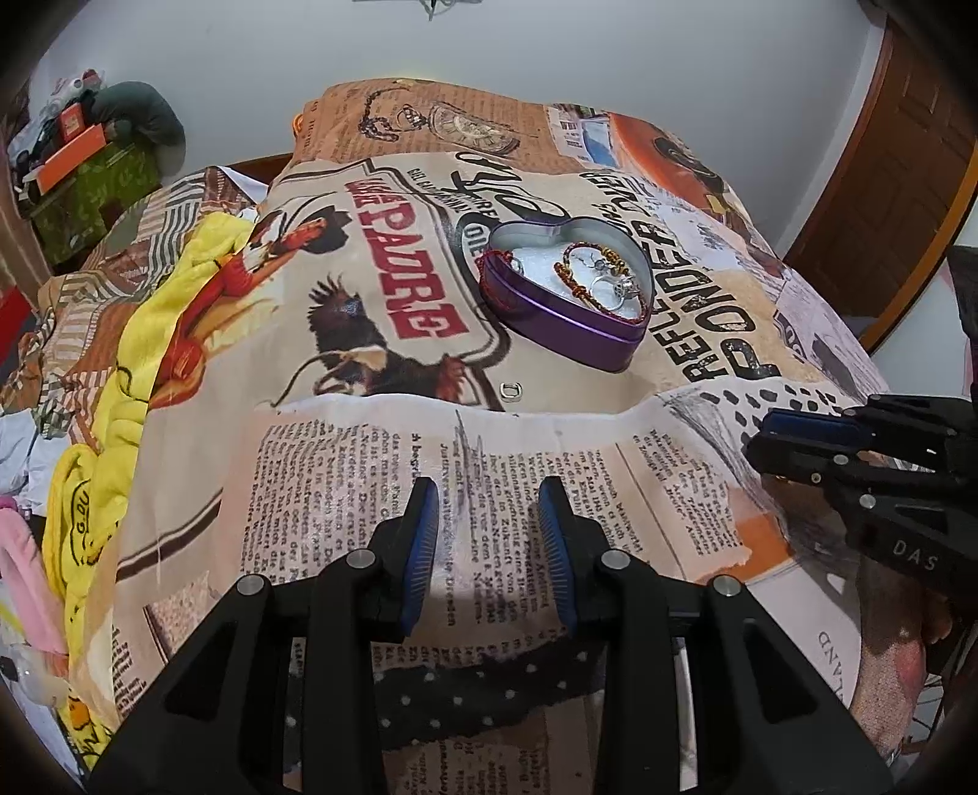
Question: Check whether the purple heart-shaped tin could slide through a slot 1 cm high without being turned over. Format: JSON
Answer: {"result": false}

